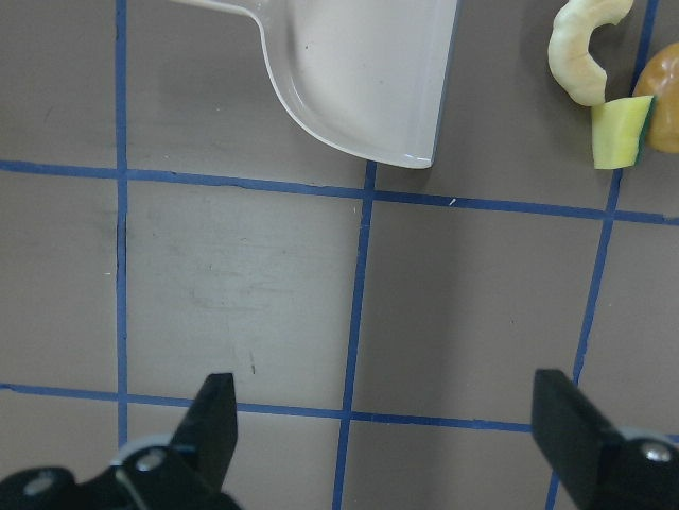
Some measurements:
### Hey, which is nearer the camera, point (x=337, y=28) or point (x=157, y=428)?
point (x=337, y=28)

### Find the depth of point (x=329, y=398). Use m. Digits only.
0.527

### How far from the camera would you say point (x=46, y=273) is? Use m. Digits only.
0.497

### What distance separates point (x=119, y=339) from the camera? Use m. Digits only.
0.512

